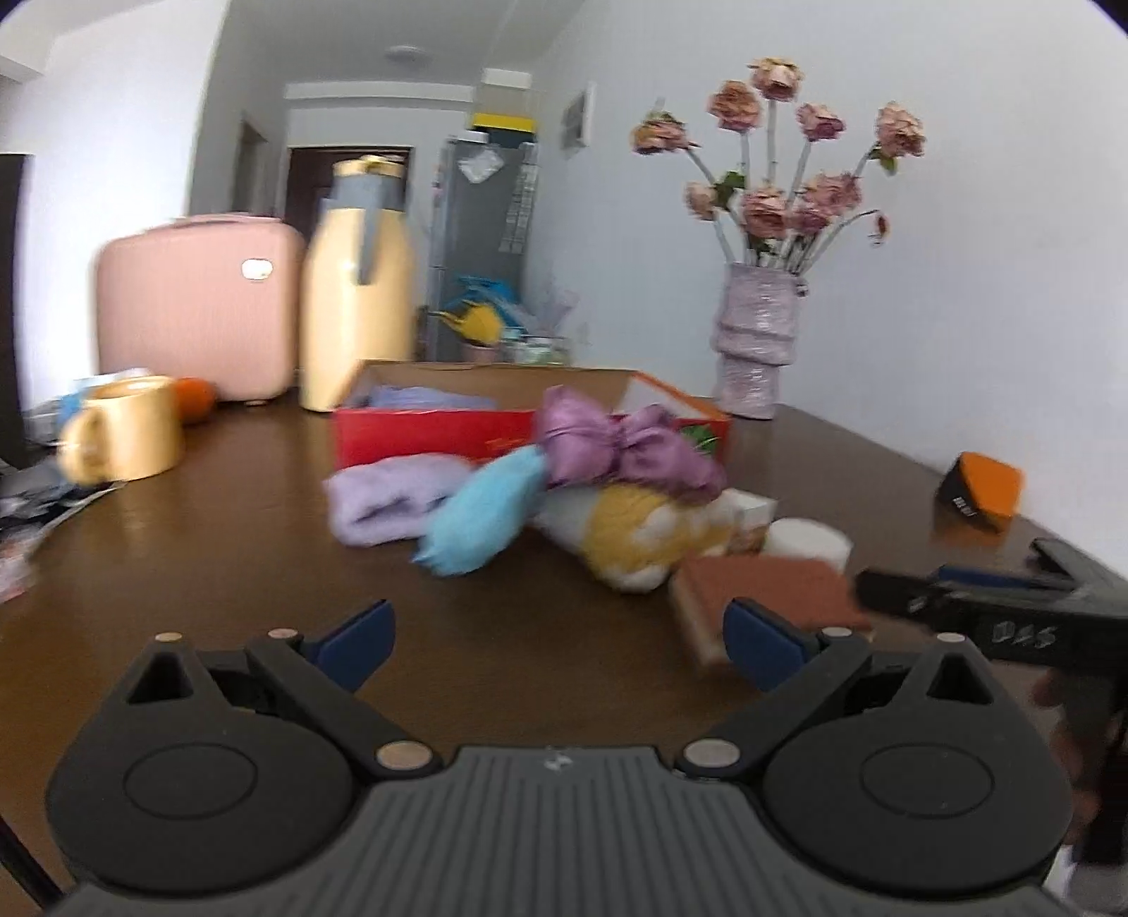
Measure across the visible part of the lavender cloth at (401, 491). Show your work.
Physical size ≈ 5.4 cm
Endpoints: (395, 457), (410, 539)
Size in pixels = √((410 − 395)² + (539 − 457)²) = 83 px
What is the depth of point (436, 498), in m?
0.324
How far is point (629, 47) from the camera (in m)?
1.522
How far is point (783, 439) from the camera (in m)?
0.683
